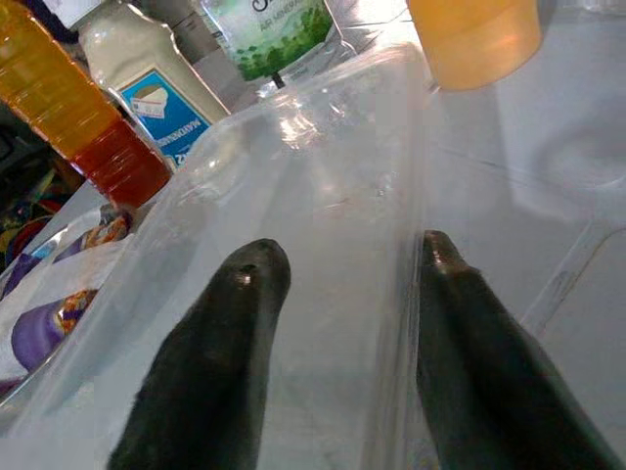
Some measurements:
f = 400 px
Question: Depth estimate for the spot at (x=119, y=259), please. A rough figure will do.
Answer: 20 centimetres

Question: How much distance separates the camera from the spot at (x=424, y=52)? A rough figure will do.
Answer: 19 centimetres

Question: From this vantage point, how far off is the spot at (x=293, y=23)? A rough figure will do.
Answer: 20 centimetres

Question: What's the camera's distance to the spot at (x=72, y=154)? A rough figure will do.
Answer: 31 centimetres

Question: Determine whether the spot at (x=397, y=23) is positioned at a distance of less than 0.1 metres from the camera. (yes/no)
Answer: No

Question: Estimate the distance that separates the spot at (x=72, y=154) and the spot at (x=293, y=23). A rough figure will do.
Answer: 21 centimetres

